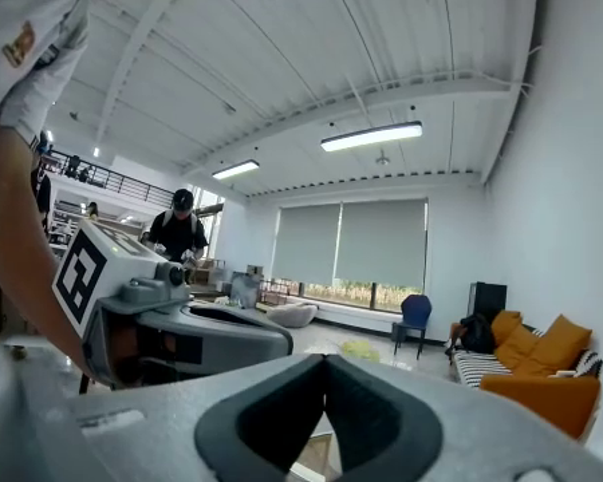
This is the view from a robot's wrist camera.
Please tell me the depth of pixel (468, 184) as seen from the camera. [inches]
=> 110.0 in.
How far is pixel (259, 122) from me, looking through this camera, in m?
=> 2.664 m.
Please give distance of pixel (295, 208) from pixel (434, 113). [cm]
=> 355.8 cm.
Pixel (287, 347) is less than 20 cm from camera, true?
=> Yes.
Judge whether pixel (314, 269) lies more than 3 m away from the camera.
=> Yes.
